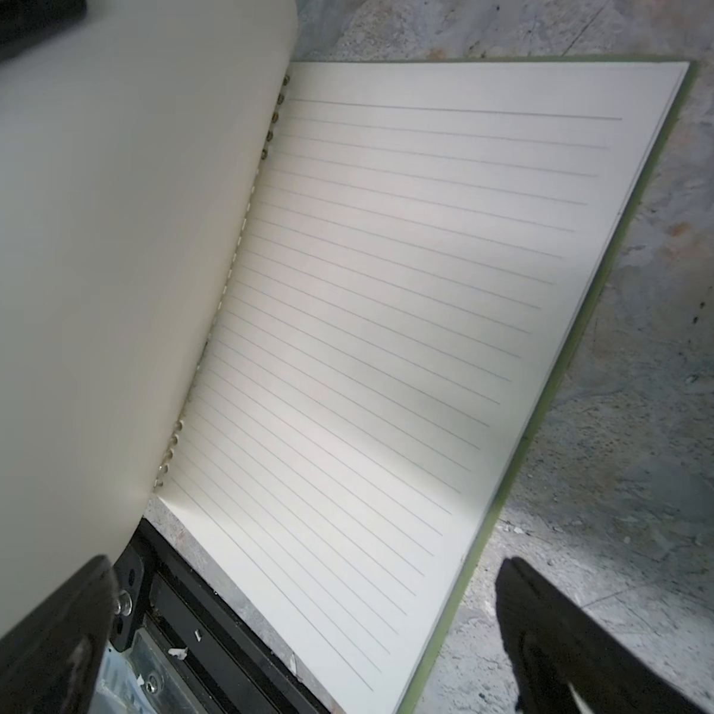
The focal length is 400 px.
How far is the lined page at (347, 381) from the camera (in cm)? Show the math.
Physical size ~ 26.3 cm
Edge pixels: (250, 599), (490, 64)
Size in pixels = sqrt((490 - 250)**2 + (599 - 64)**2) = 586 px
Distance from the camera = focal length * physical size / size in pixels = 400 * 26.3 / 586 = 18.0 cm
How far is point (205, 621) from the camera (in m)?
0.235
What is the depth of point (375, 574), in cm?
17.8
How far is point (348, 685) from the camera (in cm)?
18.2
